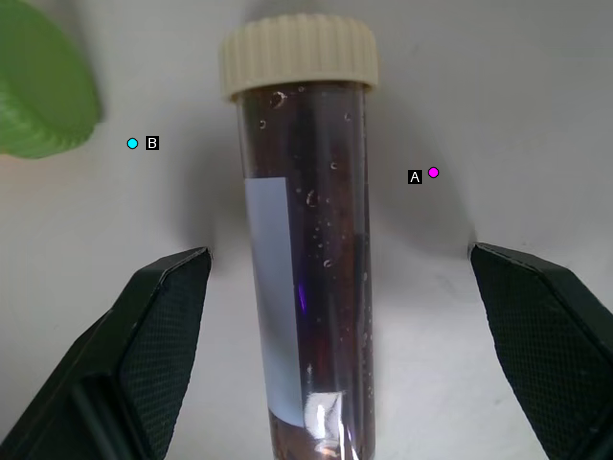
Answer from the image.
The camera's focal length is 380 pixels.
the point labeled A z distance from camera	101 mm
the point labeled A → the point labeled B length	81 mm
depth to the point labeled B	104 mm
